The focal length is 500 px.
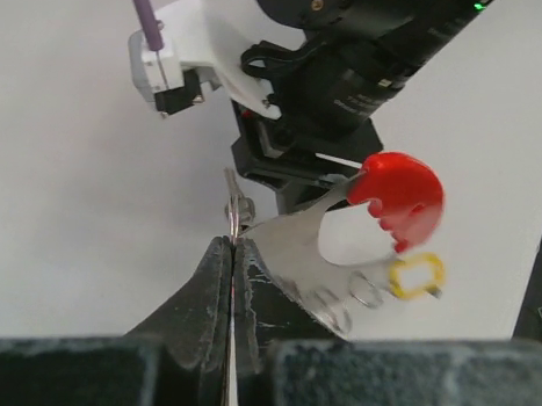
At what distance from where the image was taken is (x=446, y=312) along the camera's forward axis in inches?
14.20

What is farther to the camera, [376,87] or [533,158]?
[533,158]

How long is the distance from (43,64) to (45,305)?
268mm

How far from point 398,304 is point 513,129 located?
17.1 cm

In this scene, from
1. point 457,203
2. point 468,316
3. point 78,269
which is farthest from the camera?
point 78,269

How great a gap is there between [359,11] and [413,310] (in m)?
0.241

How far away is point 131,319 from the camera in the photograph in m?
0.393

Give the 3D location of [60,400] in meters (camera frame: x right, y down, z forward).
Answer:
(-0.013, 0.013, 0.031)

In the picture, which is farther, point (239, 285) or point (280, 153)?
point (280, 153)

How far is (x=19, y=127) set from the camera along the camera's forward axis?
0.490 meters

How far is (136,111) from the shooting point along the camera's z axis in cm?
47.4

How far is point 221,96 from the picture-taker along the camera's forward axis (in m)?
0.465

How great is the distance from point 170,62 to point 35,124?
0.323 meters

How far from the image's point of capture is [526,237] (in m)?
0.373

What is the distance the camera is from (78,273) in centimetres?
41.6

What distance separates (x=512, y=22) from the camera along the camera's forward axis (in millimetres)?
448

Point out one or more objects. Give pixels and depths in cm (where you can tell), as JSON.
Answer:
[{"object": "yellow-tagged key", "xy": [416, 275], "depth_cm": 37.2}, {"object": "keyring", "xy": [398, 200]}]

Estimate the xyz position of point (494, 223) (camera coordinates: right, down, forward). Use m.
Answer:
(0.165, 0.015, 0.380)
